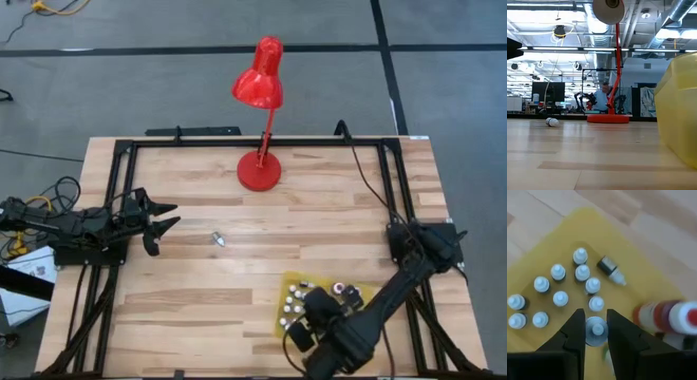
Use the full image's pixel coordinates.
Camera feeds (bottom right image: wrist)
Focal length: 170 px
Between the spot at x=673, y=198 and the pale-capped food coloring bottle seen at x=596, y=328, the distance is 0.284 m.
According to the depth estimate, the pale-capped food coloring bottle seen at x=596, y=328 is 0.091 m from the camera.
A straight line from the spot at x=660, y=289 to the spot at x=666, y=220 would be 0.110 m long.
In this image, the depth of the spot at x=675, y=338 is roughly 0.182 m.
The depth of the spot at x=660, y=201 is 0.287 m.
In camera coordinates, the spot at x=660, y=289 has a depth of 0.264 m.
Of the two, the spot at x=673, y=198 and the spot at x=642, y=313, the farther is the spot at x=673, y=198.
